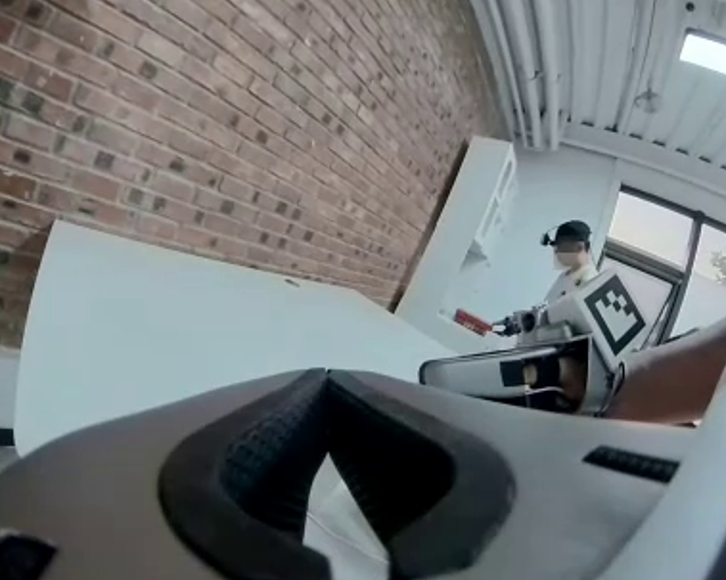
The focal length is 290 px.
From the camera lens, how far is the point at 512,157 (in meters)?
1.740

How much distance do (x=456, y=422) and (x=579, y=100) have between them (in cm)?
349.5

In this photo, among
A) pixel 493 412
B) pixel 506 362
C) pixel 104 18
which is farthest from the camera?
pixel 104 18

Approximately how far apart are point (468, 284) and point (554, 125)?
1682 mm

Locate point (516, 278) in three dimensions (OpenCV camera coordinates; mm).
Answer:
(1395, -70, 2539)

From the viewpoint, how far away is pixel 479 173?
5.588 ft

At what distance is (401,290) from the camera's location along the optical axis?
2.020 metres

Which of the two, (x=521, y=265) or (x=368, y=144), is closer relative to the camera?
(x=368, y=144)

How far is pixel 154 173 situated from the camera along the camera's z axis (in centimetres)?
57.4

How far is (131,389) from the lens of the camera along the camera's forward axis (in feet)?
0.902

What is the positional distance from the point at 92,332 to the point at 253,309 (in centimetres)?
39.3

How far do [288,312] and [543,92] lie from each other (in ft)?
8.613

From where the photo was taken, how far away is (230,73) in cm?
57.8

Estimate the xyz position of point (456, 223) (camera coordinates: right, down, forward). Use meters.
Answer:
(0.601, -0.410, 1.775)

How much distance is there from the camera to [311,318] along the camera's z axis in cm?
82.7

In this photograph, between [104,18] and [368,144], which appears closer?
[104,18]

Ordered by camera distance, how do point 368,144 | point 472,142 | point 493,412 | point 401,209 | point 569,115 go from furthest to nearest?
point 569,115 → point 472,142 → point 401,209 → point 368,144 → point 493,412

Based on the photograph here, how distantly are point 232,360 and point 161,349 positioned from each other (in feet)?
0.383

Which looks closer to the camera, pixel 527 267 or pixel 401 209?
pixel 401 209

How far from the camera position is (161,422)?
68 millimetres

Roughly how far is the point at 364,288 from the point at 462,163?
1.061 metres

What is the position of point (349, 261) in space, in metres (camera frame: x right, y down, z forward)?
(-0.064, -0.138, 1.405)

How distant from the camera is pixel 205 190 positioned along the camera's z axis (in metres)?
0.706
